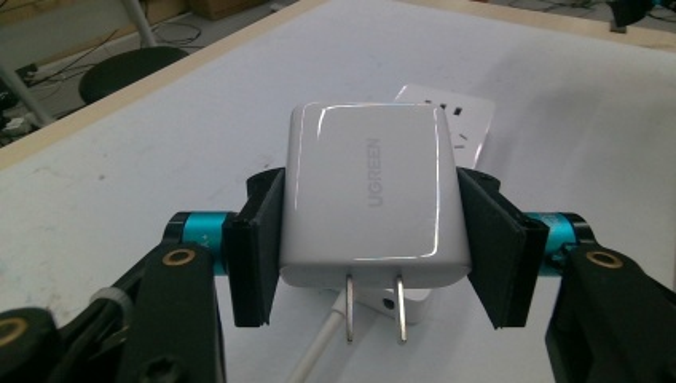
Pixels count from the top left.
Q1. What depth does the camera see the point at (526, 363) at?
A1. 7.5 inches.

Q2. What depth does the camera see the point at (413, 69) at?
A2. 16.6 inches.

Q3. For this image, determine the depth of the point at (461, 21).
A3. 20.4 inches.

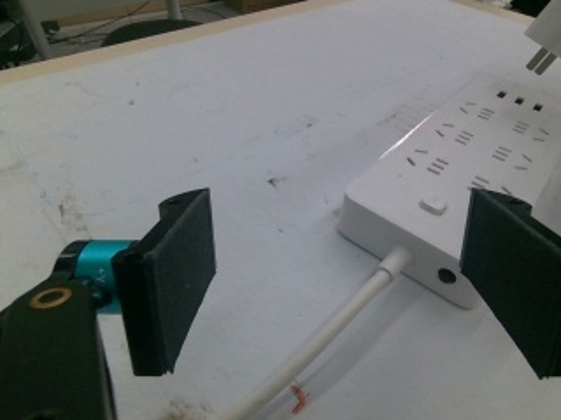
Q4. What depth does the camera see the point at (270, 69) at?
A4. 14.9 inches.

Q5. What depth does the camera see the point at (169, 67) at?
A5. 14.8 inches.

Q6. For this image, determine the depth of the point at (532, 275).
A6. 3.0 inches.

